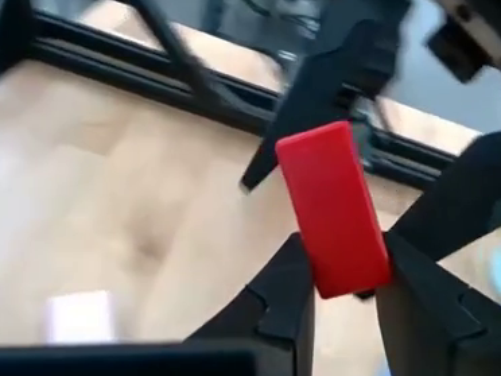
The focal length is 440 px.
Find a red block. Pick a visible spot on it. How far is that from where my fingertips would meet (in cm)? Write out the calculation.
Where the fingertips would meet: at (350, 252), depth ≈ 10.9 cm
Red block: at (317, 154), depth ≈ 9.2 cm
Forward = object depth - fingertip depth = 9.2 - 10.9 = -1.7 cm
Right of the fingertips ≈ -0.9 cm
Down from the fingertips ≈ -2.4 cm
Straight-line distance = sqrt(forward^2 + right^2 + down^2) = sqrt((-1.7)^2 + (-0.9)^2 + (-2.4)^2) = 3.1 cm
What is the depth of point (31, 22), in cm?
47.5
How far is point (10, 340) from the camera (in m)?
0.294
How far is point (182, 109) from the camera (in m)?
0.519
